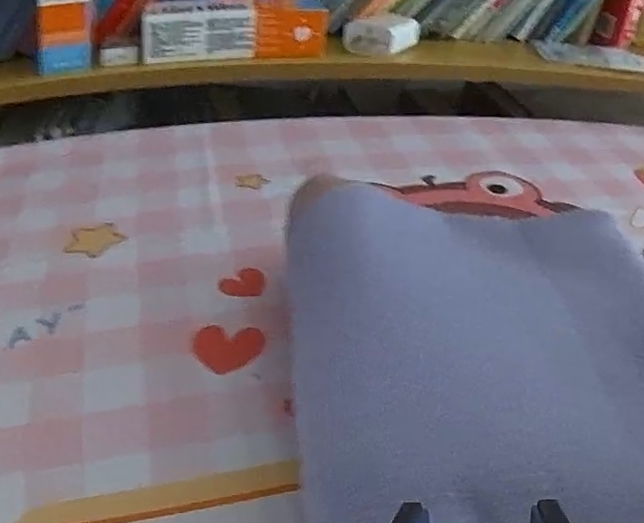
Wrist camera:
<question>Range to point (x=161, y=172)? In cm, please.</question>
<answer>43.9</answer>
<question>Range to point (x=502, y=265)? In cm, please.</question>
<answer>27.3</answer>
<question>Range to point (x=322, y=323)? In cm, please.</question>
<answer>24.1</answer>
<question>Range to point (x=377, y=209)? In cm, please.</question>
<answer>29.4</answer>
<question>Range to point (x=236, y=186)? In cm, please.</question>
<answer>42.3</answer>
<question>Range to point (x=472, y=506)? In cm, please.</question>
<answer>17.4</answer>
